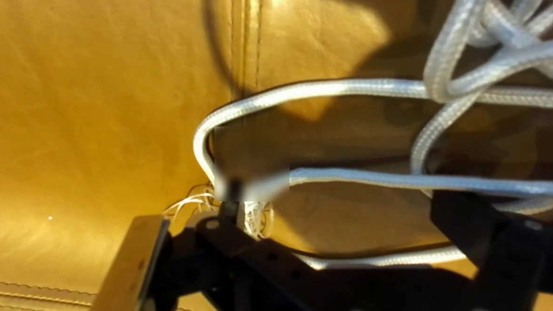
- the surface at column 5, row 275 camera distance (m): 0.213
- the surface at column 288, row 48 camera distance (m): 0.142
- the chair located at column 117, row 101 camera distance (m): 0.168
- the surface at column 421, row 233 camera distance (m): 0.183
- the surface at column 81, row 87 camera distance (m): 0.167
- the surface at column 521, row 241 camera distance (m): 0.101
